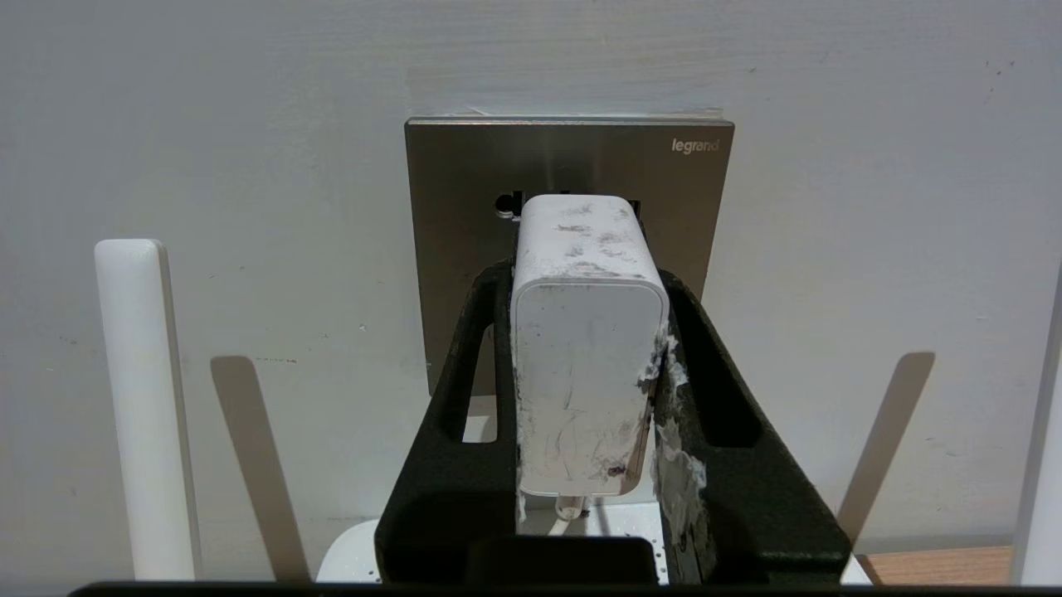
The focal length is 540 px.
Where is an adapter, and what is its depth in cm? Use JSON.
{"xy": [587, 348], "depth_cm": 8.9}
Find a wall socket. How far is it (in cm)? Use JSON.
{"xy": [465, 207], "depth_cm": 13.9}
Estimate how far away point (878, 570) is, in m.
0.25
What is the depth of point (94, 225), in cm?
14.9
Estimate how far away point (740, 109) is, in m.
0.14
